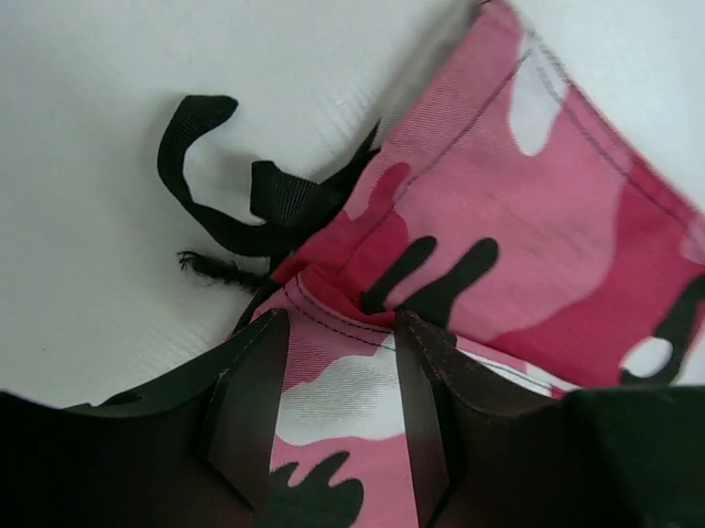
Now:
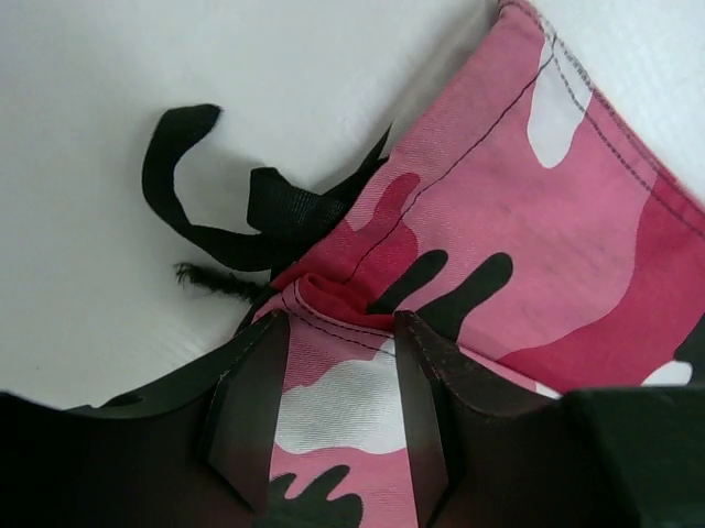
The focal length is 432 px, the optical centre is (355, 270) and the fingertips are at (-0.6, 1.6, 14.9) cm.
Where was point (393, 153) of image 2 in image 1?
[384, 145]
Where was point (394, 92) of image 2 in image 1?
[384, 86]
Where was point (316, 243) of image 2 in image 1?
[316, 233]
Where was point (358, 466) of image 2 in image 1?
[358, 452]
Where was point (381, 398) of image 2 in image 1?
[381, 390]
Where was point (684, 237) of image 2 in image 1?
[660, 219]
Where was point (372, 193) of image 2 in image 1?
[367, 183]
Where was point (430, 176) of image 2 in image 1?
[419, 165]
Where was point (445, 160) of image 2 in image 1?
[433, 149]
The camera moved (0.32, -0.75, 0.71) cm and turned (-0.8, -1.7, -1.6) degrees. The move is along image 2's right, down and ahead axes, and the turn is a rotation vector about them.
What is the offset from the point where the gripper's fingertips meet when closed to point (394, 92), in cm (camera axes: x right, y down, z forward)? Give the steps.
Same point in image 1: (384, 86)
Lens distortion: small
Corrected for the turn = (384, 86) rotated by (0.8, 1.7, 1.6) degrees = (402, 79)
Shift in y = 79 − 92 = -13 px
Pixels from centre = 79 − 270 = -191 px
Depth = (focal length × move down − pixels from centre × move ahead) ÷ shift = (432 × (-0.75) − (-191) × 0.71) ÷ (-13) = (-324 − (-135.61)) ÷ (-13) = -188.39 ÷ (-13) = 14.5 cm
Right of the camera = (x − centre x) × depth ÷ focal length = (394 − 355) × 14.5 ÷ 432 = 1.3 cm
Down from the camera = (y − centre y) × depth ÷ focal length = (92 − 270) × 14.5 ÷ 432 = -6.0 cm
Offset = (right, down, depth) − fingertips = (1.3, -6.0, 14.5) − (-0.6, 1.6, 14.9) = (1.9, -7.6, -0.4) cm
Is that point where the fingertips would close? no
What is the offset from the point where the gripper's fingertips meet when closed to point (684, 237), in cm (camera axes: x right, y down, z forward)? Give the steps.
Same point in image 1: (660, 219)
Lens distortion: small
Corrected for the turn = (660, 219) rotated by (0.8, 1.7, 1.6) degrees = (682, 221)
Shift in y = 221 − 237 = -16 px
Pixels from centre = 221 − 270 = -49 px
Depth = (focal length × move down − pixels from centre × move ahead) ÷ shift = (432 × (-0.75) − (-49) × 0.71) ÷ (-16) = (-324 − (-34.79)) ÷ (-16) = -289.21 ÷ (-16) = 18.1 cm
Right of the camera ≈ 14.0 cm
Down from the camera ≈ -1.4 cm
Offset = (right, down, depth) − fingertips = (14.0, -1.4, 18.1) − (-0.6, 1.6, 14.9) = (14.6, -3.0, 3.2) cm
Is that point where the fingertips would close? no
